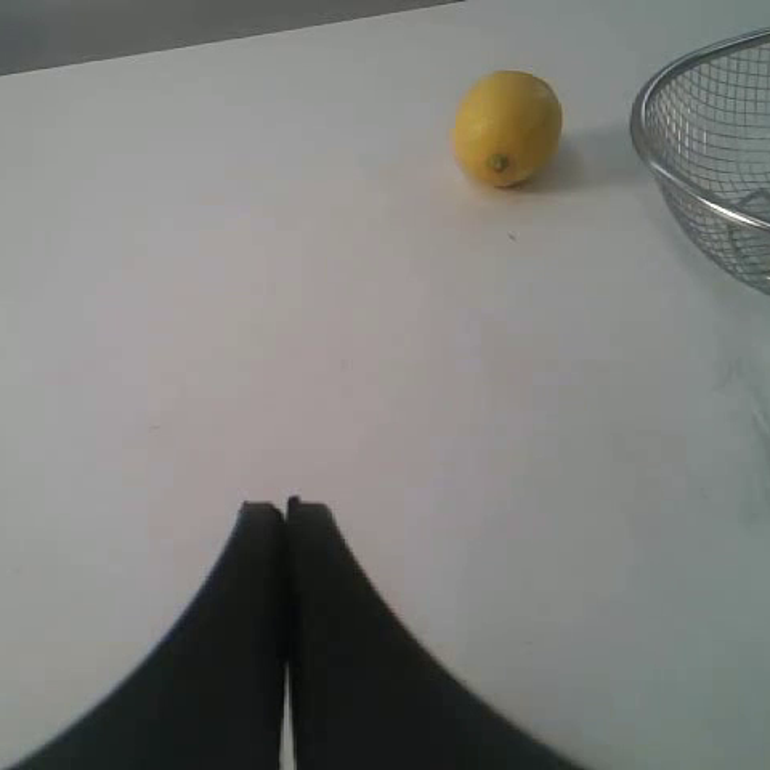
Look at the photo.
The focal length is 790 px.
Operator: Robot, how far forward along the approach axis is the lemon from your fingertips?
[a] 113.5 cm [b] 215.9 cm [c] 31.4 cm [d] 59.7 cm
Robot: [c] 31.4 cm
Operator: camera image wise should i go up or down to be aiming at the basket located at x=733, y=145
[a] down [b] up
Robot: [b] up
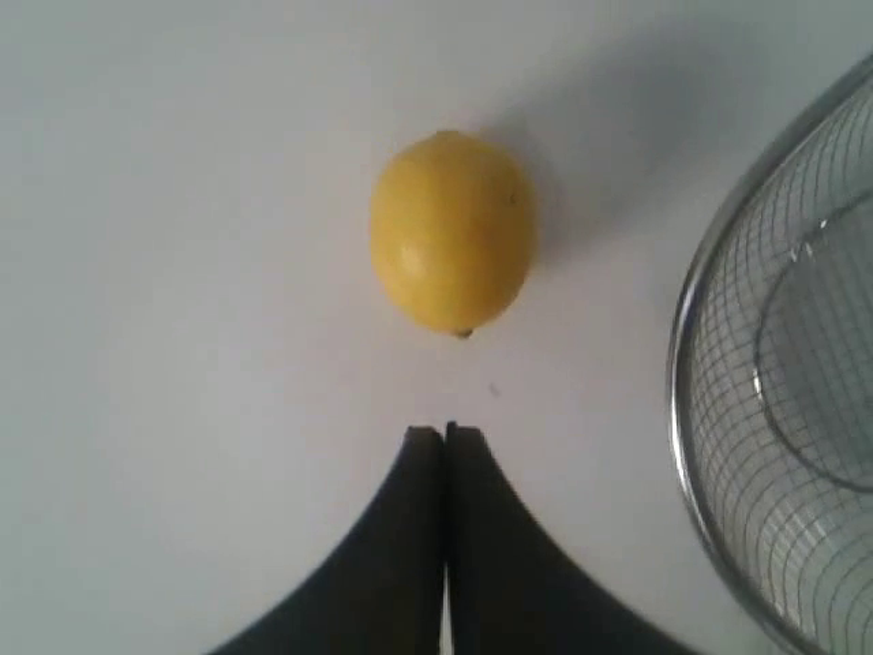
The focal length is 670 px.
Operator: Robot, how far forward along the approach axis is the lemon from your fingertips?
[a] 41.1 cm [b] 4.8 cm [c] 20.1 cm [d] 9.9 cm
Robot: [d] 9.9 cm
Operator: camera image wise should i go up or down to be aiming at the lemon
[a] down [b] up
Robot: [b] up
